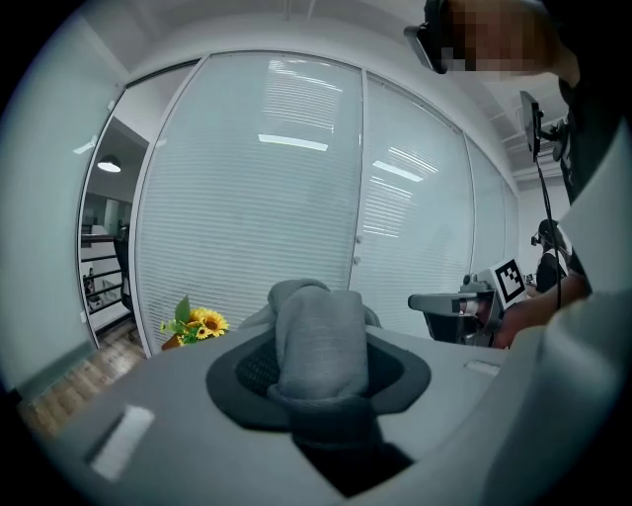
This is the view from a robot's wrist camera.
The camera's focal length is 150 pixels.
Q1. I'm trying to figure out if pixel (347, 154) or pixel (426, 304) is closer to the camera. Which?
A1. pixel (426, 304)

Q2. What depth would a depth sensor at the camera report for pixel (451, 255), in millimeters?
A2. about 863 millimetres

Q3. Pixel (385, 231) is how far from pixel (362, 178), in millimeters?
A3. about 293 millimetres

